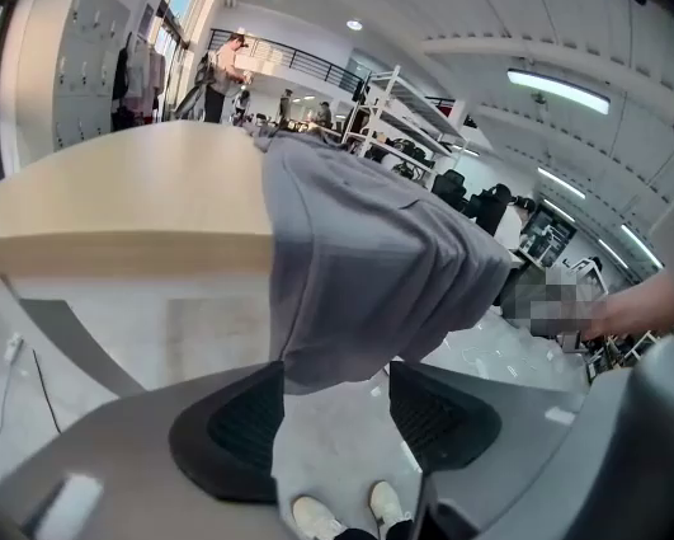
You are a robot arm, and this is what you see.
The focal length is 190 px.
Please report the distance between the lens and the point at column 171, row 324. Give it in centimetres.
I'd estimate 69.0cm.
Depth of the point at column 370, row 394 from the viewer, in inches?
The depth is 30.8in.
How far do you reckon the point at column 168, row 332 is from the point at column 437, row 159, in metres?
~4.379m
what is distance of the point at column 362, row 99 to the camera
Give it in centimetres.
Depth: 216.6cm.
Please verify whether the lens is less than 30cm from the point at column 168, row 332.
no
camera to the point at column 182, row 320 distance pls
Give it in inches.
Roughly 28.6in from the viewpoint.
